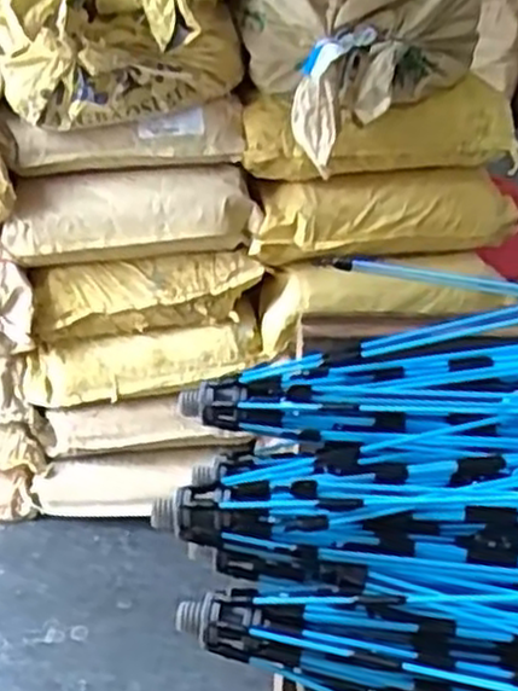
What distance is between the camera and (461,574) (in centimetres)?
36.1

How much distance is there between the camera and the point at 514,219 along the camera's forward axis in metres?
1.394

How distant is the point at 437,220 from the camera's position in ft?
4.610

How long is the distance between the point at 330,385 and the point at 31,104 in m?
0.962

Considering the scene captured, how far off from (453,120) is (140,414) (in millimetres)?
688

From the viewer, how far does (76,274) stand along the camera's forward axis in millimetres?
1387

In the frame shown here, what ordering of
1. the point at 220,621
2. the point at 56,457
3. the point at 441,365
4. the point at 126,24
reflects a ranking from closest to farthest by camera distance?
the point at 220,621 < the point at 441,365 < the point at 126,24 < the point at 56,457

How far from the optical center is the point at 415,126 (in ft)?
4.441

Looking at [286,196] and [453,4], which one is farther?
[286,196]

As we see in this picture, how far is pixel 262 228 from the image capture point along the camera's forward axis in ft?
4.517

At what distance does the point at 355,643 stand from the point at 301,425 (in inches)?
4.47

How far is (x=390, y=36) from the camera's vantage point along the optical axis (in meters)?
1.268

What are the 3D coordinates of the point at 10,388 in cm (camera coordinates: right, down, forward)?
(-42.6, 7.4, 144.3)

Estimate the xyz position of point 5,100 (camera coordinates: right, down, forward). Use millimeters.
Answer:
(-375, -361, 1253)

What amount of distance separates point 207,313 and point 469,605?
1108 millimetres

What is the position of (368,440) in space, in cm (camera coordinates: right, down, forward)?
(5.3, 4.6, 42.3)

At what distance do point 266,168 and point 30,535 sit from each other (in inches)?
30.10

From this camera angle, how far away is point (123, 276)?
4.607ft

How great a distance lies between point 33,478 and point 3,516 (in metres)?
0.096

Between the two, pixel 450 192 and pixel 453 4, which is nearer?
pixel 453 4

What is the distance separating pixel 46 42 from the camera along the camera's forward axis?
1.181m

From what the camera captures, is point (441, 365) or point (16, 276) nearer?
point (441, 365)

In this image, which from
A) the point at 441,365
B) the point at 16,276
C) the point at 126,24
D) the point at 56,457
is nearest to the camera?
the point at 441,365
